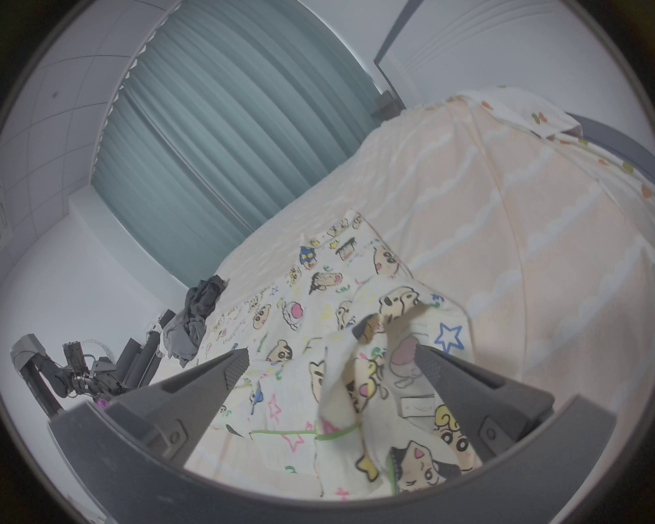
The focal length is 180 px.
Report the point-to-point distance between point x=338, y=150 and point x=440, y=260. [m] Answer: 1.49
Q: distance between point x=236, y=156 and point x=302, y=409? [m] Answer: 1.76
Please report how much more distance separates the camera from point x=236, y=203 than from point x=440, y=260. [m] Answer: 1.40
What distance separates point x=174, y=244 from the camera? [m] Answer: 1.80
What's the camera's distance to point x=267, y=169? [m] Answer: 1.40
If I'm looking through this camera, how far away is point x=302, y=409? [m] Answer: 0.11
